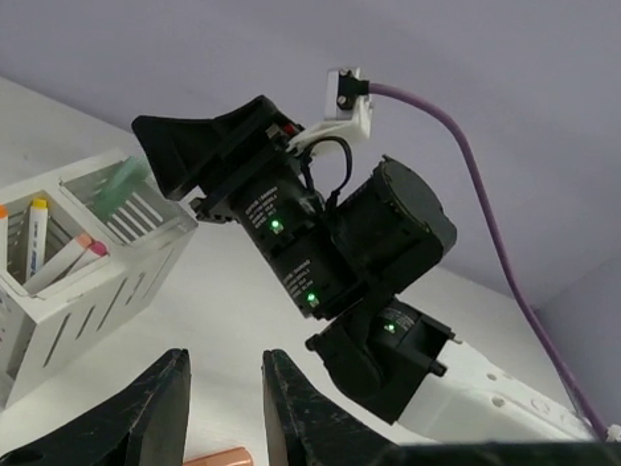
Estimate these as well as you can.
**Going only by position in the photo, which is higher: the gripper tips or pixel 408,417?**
the gripper tips

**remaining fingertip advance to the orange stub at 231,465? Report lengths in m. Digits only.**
0.096

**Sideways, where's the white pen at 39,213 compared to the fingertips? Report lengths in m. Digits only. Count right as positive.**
-0.153

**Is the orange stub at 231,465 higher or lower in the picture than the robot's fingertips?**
lower

